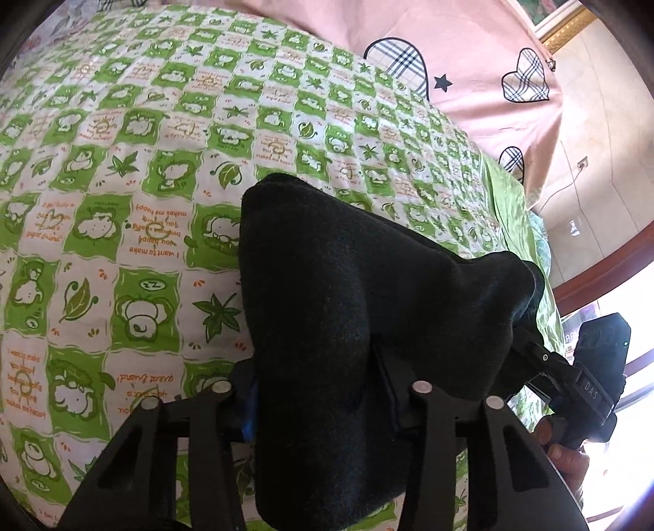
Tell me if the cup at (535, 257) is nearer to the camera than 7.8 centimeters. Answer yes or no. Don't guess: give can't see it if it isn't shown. can't see it
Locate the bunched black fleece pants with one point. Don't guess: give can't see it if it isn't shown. (348, 286)
